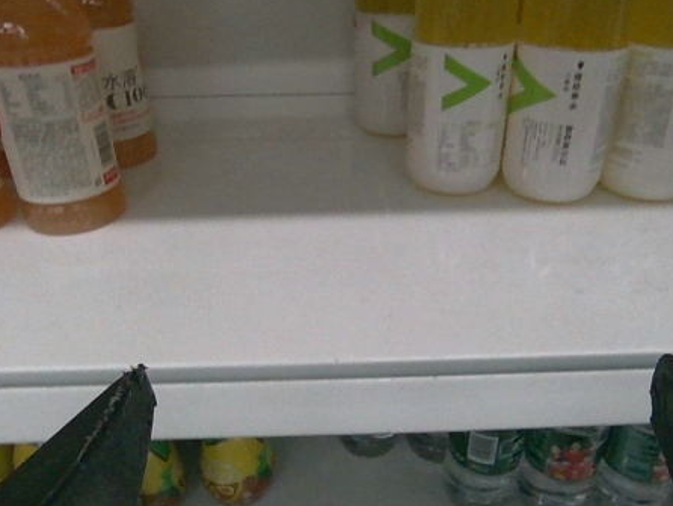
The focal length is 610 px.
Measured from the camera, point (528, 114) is 37.9 cm away.
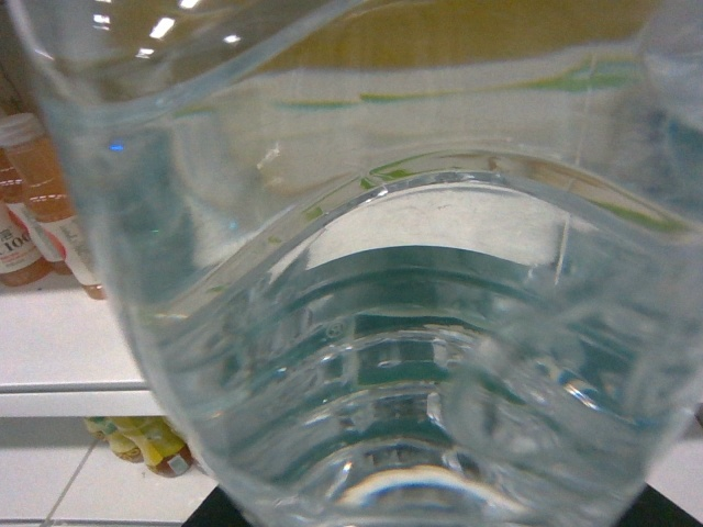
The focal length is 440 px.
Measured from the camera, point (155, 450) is 58.3 cm away.
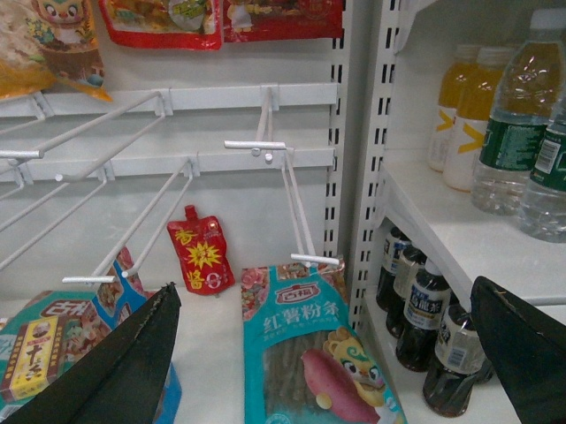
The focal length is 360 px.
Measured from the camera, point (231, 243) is 65.9 cm away.
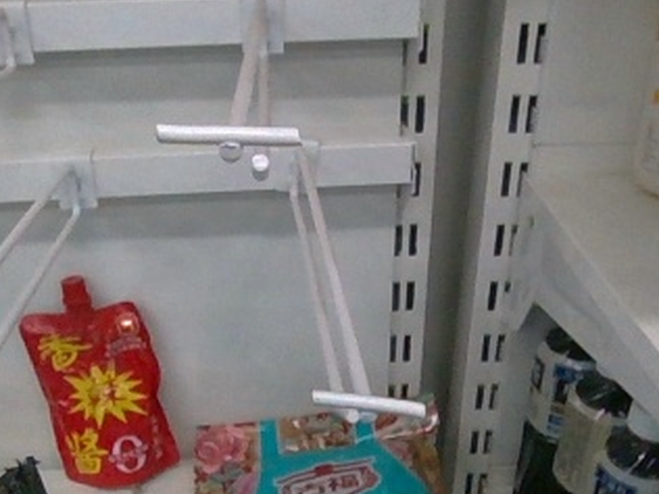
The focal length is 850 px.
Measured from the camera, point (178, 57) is 53.6 cm away.
